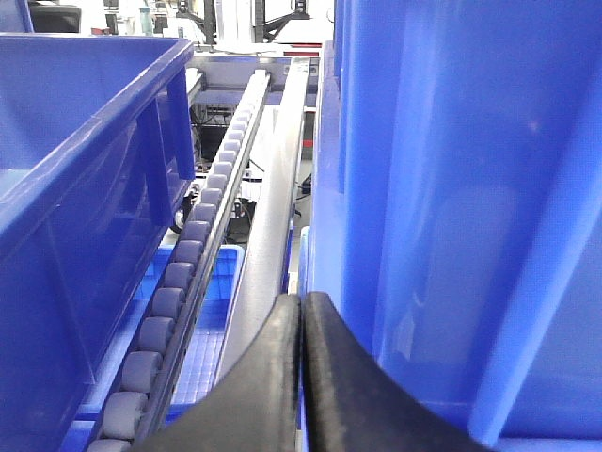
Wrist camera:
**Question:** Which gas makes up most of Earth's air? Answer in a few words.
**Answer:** Nitrogen gas

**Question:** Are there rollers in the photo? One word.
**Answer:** Yes

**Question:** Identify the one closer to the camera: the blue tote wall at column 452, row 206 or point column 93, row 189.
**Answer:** The blue tote wall at column 452, row 206

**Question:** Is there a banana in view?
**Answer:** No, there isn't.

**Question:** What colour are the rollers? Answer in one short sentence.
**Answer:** The rollers are grey.

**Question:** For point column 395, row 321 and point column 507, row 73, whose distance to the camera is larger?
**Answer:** Point column 395, row 321

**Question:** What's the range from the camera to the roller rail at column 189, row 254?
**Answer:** 40.5 cm

